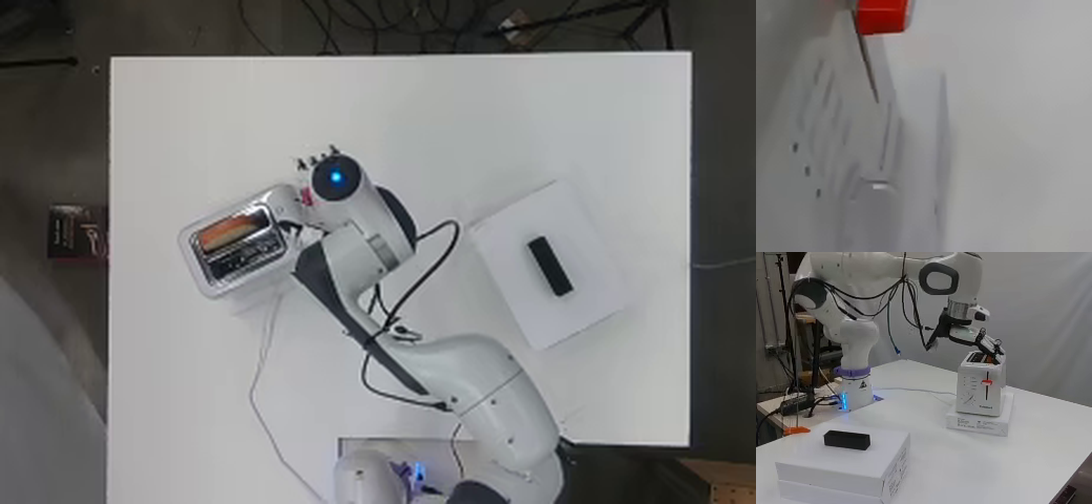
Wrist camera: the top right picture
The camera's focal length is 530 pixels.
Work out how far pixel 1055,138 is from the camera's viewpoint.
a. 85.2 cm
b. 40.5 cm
b.
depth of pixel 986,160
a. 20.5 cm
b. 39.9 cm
b.
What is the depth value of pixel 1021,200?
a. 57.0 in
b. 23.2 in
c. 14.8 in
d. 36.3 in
c.
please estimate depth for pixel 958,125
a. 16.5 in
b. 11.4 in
a.
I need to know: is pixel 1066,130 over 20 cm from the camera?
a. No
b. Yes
b.
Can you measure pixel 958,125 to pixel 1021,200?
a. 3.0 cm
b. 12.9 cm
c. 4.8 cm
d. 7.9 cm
d.
